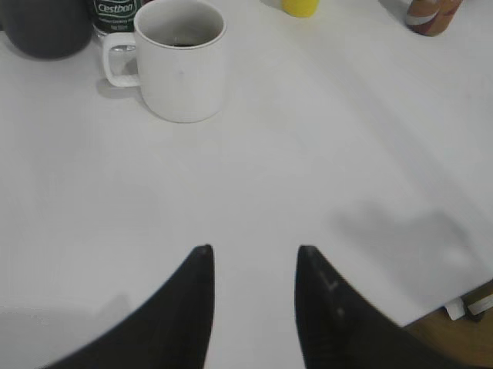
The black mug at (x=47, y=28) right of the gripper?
No
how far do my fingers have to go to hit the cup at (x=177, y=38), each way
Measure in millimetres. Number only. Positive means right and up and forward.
[-75, 63, 312]
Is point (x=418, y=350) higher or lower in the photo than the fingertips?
Lower
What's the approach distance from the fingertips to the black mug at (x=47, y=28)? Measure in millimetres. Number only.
313
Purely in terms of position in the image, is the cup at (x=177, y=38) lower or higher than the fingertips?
Higher
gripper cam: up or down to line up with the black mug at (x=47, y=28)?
up
